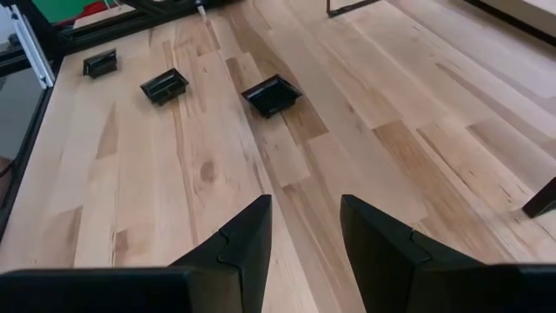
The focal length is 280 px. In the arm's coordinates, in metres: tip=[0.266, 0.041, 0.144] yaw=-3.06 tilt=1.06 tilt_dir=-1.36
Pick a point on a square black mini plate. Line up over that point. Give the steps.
Square black mini plate: at (273, 96)
Going straight down, the gripper lands at: (340, 298)
Offset right in the image ≈ -0.057 m
Offset up in the image ≈ 0.248 m
Image right, in the arm's axes = (cos(yaw), sin(yaw)) = (cos(-3.06), sin(-3.06)) = (-0.997, -0.082)
Image up, in the arm's axes = (-sin(yaw), cos(yaw)) = (0.082, -0.997)
Move = offset right × image right + offset up × image up = -0.057 × (-0.997, -0.082) + 0.248 × (0.082, -0.997) = (0.077, -0.243) m
Target = tip + move = (0.266, 0.041) + (0.077, -0.243) = (0.343, -0.202) m
Length of the move = √(0.077² + (-0.243)²) = 0.255 m
Lined up before the move (within 0.02 m)? 0.255 ≥ 0.02, so no
